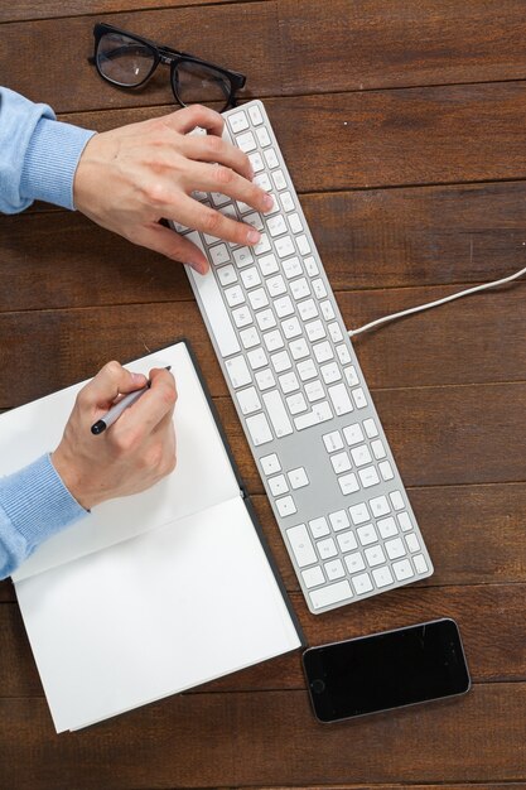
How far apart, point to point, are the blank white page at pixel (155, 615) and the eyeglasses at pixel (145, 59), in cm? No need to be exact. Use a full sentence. The estimated distance from the eyeglasses at pixel (145, 59) to the blank white page at pixel (155, 615) is 48 centimeters.
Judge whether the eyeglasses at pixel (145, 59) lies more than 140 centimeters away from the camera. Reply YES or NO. NO
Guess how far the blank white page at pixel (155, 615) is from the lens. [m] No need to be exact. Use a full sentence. In this image, the depth of the blank white page at pixel (155, 615) is roughly 1.07 meters.
